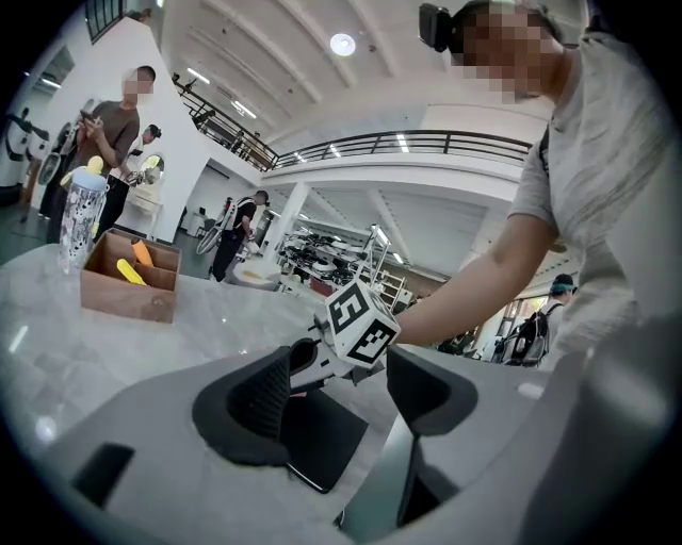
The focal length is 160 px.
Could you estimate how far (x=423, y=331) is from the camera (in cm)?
22.1

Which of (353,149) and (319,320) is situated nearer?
(319,320)

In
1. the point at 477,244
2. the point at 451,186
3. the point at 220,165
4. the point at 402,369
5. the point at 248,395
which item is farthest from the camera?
the point at 220,165

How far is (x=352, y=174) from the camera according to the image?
244.9cm

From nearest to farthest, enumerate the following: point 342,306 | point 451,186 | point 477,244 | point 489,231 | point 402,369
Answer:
point 402,369, point 342,306, point 451,186, point 489,231, point 477,244

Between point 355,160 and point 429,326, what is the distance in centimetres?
289.4

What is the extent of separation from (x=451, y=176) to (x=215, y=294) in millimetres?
2410

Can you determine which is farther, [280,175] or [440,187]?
[280,175]

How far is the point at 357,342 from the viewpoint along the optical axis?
0.520ft

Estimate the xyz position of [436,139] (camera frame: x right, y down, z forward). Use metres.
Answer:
(1.545, -2.089, 1.992)

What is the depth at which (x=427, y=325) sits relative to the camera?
8.67 inches

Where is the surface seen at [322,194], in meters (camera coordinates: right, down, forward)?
(-0.503, -1.902, 3.946)

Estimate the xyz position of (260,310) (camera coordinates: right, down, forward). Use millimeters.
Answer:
(-275, 146, 503)

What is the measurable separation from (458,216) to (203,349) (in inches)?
130.93

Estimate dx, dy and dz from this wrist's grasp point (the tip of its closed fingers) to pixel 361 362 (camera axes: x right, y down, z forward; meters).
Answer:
(0.015, 0.057, 0.060)

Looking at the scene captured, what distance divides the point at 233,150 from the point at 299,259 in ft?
13.39

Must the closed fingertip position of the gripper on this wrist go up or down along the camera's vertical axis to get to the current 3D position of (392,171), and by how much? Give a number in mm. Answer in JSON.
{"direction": "up", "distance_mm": 1415}

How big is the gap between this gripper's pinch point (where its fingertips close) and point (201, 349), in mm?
303

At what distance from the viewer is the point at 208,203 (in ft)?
12.60

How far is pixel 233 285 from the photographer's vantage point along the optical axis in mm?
575

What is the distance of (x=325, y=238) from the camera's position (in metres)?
2.76

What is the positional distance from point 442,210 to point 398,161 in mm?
1225

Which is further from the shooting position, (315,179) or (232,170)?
(232,170)

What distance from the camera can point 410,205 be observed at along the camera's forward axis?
9.373 ft

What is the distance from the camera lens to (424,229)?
10.979 ft

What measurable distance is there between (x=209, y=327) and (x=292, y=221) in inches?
131.45

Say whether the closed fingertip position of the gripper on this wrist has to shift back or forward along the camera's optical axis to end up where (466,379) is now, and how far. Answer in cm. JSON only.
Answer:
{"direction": "back", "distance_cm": 5.9}
